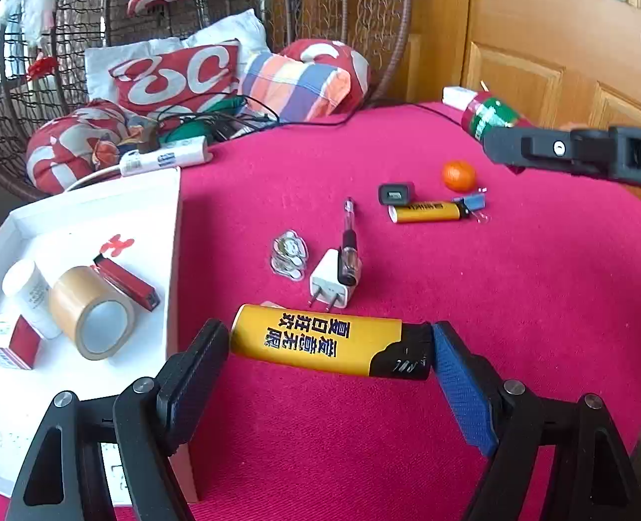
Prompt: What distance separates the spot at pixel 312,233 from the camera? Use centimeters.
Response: ~26.8 centimeters.

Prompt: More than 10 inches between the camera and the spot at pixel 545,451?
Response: No.

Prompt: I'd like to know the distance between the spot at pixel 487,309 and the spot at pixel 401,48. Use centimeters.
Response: ~56.6 centimeters.

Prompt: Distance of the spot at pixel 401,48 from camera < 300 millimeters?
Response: No.

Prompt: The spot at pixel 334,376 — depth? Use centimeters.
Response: ~17.3 centimeters.

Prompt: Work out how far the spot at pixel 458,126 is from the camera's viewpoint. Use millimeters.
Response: ~480 millimeters.

